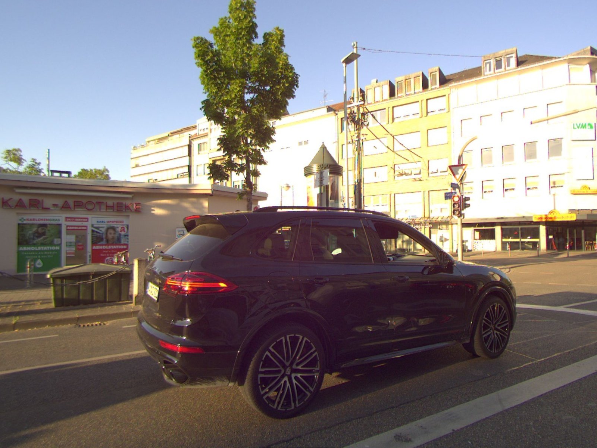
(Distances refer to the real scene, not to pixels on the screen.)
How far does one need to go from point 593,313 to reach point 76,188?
18274 millimetres

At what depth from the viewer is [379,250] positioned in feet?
16.8

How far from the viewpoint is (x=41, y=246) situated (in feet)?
52.0

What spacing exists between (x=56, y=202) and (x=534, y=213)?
34.8m

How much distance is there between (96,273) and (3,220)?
1000 cm

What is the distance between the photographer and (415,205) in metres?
39.7

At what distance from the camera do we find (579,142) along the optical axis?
32019mm

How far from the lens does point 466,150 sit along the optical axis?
38.2 m

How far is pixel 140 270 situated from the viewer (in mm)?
3100

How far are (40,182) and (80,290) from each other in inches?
385

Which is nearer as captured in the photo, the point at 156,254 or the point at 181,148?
the point at 156,254

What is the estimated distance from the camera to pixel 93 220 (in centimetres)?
1690

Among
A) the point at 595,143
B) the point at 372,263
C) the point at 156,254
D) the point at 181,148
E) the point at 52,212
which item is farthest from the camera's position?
the point at 181,148

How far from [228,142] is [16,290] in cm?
675

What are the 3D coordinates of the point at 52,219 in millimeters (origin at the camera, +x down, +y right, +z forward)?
(-190, -10705, 16095)

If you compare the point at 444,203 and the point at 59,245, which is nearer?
the point at 59,245

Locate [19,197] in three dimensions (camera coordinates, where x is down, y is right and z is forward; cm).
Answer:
(-105, -1156, 1531)

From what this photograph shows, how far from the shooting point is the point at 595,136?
32858mm

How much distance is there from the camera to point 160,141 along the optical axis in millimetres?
64747

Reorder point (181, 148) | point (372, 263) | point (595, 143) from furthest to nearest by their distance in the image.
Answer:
point (181, 148), point (595, 143), point (372, 263)

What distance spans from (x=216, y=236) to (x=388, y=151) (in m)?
40.6

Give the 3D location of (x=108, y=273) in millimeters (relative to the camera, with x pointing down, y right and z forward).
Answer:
(1100, -4436, 8590)

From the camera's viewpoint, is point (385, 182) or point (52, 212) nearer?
point (52, 212)
